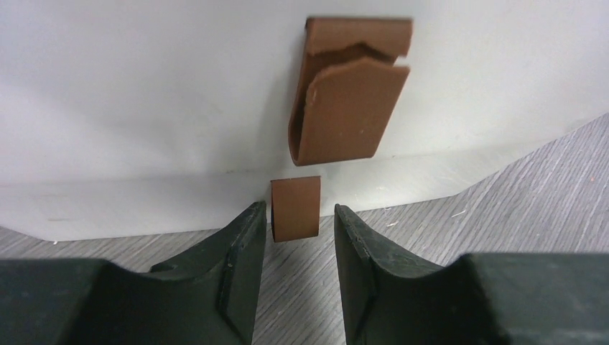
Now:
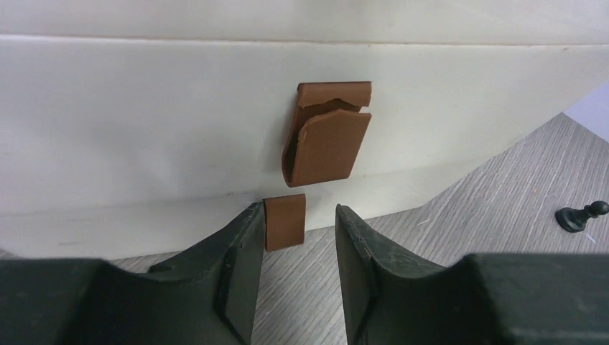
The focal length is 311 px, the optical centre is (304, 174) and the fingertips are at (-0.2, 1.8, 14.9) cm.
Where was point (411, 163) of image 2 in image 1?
[451, 143]
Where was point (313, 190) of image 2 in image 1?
[329, 172]
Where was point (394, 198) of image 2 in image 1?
[427, 183]
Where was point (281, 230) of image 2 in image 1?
[290, 219]
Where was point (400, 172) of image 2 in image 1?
[436, 154]
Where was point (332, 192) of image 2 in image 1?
[353, 174]
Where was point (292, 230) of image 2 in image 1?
[304, 219]
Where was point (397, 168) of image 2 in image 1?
[433, 149]
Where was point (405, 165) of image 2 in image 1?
[443, 146]
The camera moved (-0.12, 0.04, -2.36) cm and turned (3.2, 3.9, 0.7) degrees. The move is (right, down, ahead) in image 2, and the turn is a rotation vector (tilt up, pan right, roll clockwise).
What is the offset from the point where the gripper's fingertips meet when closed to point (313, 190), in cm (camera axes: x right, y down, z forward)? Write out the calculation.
Match in image 1: (329, 172)
Lens distortion: small
With the camera's turn undone = (329, 172) rotated by (-3.2, -3.9, -0.7) degrees = (308, 189)
Parallax in x = 308 - 313 = -5 px, too small to triangulate
Depth ≈ 14.5 cm
Right of the camera = (x - centre x) · depth / focal length = (313 - 304) · 14.5 / 311 = 0.4 cm
Down from the camera = (y - centre y) · depth / focal length = (190 - 174) · 14.5 / 311 = 0.7 cm
From the fingertips = (right, down, depth) - fingertips = (0.4, 0.7, 14.5) - (-0.2, 1.8, 14.9) = (0.6, -1.1, -0.4) cm
Between the fingers? maybe
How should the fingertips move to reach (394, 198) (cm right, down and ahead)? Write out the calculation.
Match in image 1: (427, 183)
Lens distortion: small
With the camera's turn undone = (427, 183) rotated by (-3.2, -3.9, -0.7) degrees = (404, 199)
Parallax in x = 404 - 394 = 10 px
Pixels from centre = 404 - 304 = 100 px
Depth = (focal length · move right - pixels from centre · move ahead) / parallax = (311 · (-0.12) - 100 · (-2.36)) / 10 = (-37.32 - (-236)) / 10 = 198.68 / 10 = 19.9 cm
Right of the camera = (x - centre x) · depth / focal length = (394 - 304) · 19.9 / 311 = 5.8 cm
Down from the camera = (y - centre y) · depth / focal length = (198 - 174) · 19.9 / 311 = 1.5 cm
From the fingertips = (right, down, depth) - fingertips = (5.8, 1.5, 19.9) - (-0.2, 1.8, 14.9) = (6.0, -0.3, 5.0) cm
Between the fingers? no
